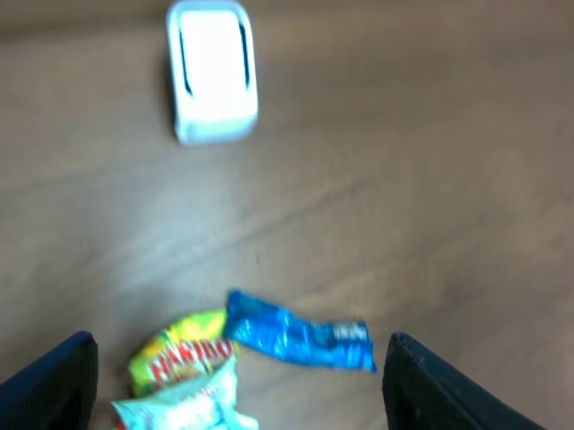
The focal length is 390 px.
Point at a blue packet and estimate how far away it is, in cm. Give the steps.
Pixel: (301, 342)
Opposite edges: (228, 317), (371, 353)
Size in pixels = sqrt((371 - 228)^2 + (353 - 317)^2) = 147 px
True size: about 16.9 cm
Distance = focal length * true size / size in pixels = 390 * 16.9 / 147 = 44.8 cm
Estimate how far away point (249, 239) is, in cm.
46.3
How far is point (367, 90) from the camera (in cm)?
54.6
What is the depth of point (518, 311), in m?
0.545
